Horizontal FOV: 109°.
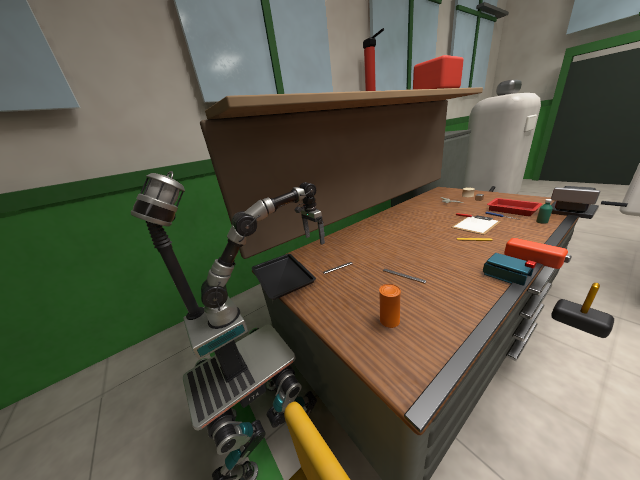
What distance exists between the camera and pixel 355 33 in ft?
10.04

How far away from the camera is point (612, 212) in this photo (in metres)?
3.57

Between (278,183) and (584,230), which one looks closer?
(278,183)

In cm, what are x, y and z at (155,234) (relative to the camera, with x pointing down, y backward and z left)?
(-2.4, -98.6, 70.7)

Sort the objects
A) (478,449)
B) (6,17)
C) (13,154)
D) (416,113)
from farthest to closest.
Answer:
1. (416,113)
2. (13,154)
3. (6,17)
4. (478,449)

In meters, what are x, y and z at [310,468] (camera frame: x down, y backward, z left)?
(0.636, -0.639, 0.026)

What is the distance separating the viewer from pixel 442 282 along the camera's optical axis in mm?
1289

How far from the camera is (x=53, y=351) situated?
6.480ft

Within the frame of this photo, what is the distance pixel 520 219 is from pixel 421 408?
6.024ft

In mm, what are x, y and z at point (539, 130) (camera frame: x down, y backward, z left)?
(-2491, -5220, -4993)

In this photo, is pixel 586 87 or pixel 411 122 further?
pixel 586 87

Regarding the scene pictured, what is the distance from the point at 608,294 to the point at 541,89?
5.41 m

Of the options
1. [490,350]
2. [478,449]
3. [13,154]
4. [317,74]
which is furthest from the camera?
[317,74]

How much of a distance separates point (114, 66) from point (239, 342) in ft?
7.79

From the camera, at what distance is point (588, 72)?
4.39 m

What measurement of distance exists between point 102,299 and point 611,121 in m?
8.37

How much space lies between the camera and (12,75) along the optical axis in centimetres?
150.5

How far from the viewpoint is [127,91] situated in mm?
1927

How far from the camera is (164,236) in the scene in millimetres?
1010

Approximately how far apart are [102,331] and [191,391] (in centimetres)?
167.2

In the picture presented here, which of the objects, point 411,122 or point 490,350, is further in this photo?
point 411,122

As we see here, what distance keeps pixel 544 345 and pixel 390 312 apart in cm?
169.6

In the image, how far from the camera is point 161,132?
2131mm
